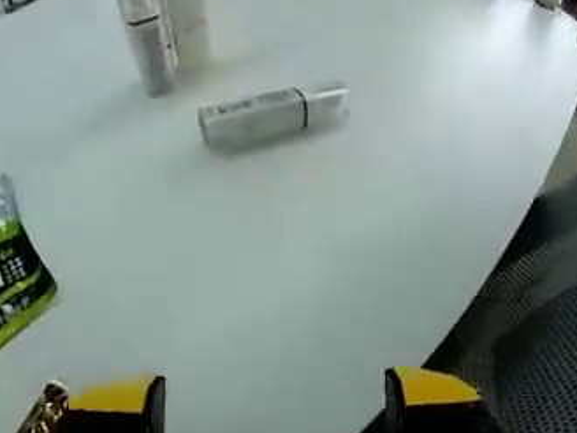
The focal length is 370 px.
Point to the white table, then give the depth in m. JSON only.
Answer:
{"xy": [270, 291], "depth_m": 0.204}

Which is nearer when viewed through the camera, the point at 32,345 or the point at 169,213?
the point at 32,345

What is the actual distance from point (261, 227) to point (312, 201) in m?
0.040

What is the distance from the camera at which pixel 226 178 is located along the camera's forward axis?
0.259m

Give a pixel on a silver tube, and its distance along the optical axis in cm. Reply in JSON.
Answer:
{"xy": [273, 117], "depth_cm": 27.6}

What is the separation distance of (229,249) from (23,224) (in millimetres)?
164

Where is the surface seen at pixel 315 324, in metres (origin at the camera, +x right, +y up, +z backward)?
(0.015, -0.057, -0.191)

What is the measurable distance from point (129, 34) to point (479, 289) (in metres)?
0.355

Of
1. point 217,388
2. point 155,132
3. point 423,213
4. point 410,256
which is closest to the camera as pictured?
point 217,388

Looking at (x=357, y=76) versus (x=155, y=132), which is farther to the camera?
(x=357, y=76)

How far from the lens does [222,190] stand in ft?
0.829

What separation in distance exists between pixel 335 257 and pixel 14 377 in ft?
0.678

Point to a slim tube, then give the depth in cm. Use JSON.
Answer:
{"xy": [152, 51], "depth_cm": 30.3}

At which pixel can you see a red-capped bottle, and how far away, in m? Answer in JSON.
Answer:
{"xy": [187, 4], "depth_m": 0.309}

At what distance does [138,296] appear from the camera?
0.199m

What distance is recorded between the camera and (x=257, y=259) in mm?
217

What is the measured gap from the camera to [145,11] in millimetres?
274

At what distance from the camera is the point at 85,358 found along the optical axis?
17.2 centimetres

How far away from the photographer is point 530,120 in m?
0.322

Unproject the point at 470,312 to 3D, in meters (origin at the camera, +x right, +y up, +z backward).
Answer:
(0.111, -0.059, -0.203)

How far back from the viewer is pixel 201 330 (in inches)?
7.41
